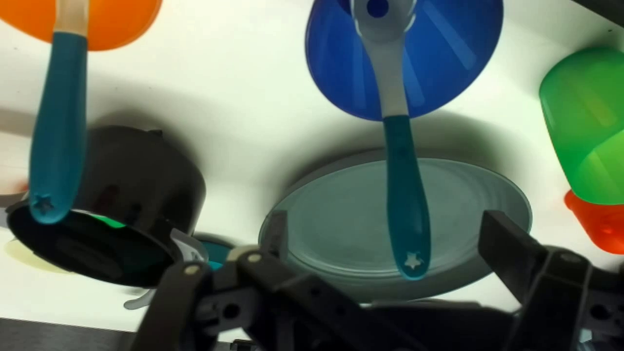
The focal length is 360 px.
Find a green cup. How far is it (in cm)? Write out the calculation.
Location: (581, 89)
Edge pixels: (581, 50), (581, 199)
Apparent size = 199 - 50 = 149 px
Actual size ~ 9.4 cm
Distance from the camera = focal length * actual size / apparent size = 360 * 9.4 / 149 = 22.7 cm
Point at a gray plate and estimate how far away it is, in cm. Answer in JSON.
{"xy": [334, 204], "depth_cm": 34.5}
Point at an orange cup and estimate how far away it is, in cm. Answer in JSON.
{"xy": [120, 17], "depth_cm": 14.5}
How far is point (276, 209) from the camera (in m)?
0.308
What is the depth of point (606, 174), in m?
0.235
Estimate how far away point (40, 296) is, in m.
0.501
